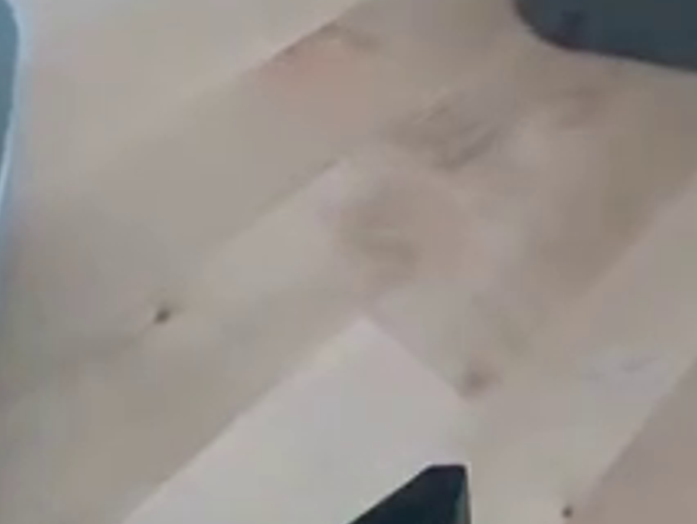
The spot at <11, 31> is how far from the camera (meters)? Tell me briefly. Somewhere near 0.289 m.
Kindly provide the distance between the spot at <286, 83> and the spot at <11, 31>. In meters, please. Tell me briefly. roughly 0.124 m
How much distance separates the camera from the spot at <286, 83> (meters)? Tell me briefly. Roughly 0.397 m.
What depth does the camera see the spot at <512, 401> at (meters)? Tell me briefly. Maybe 0.343 m.
How far back from the lens is the spot at <597, 522> (meters)? Answer in a sentence. It's about 0.325 m away.
What's the distance from my viewpoint to the spot at <289, 299> (meters)? Answer in a sentence. I'd say 0.349 m.
Is the spot at <243, 155> more distant from the camera than 0.16 m? Yes.
